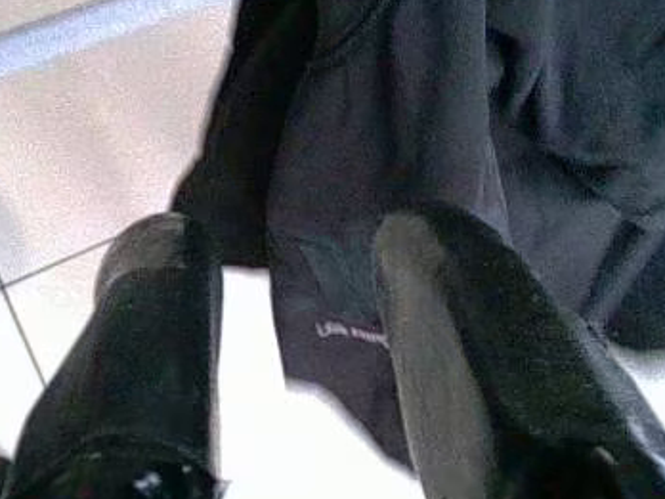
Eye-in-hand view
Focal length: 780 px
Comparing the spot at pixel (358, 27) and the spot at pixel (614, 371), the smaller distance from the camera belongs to the spot at pixel (614, 371).
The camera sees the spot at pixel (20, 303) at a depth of 79.6 centimeters.
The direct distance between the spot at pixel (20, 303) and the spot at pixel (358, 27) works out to 72.3 centimeters.
